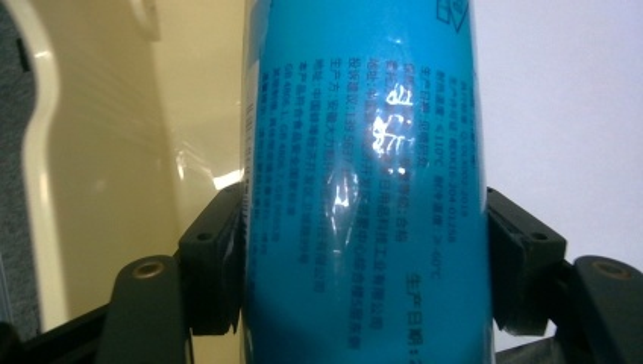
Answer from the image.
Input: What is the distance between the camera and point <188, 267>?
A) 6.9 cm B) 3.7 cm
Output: A
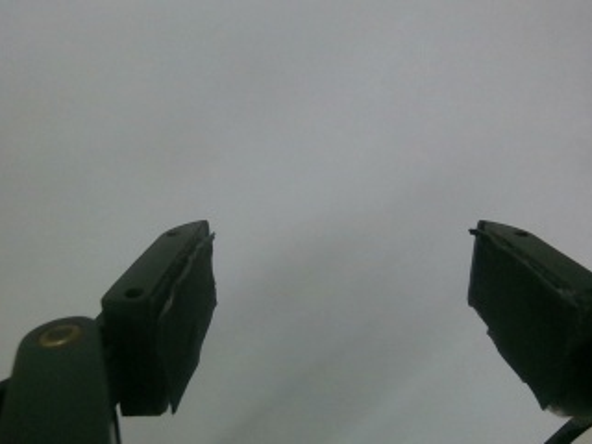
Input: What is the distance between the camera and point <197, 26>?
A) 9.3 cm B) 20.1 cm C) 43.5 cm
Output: B
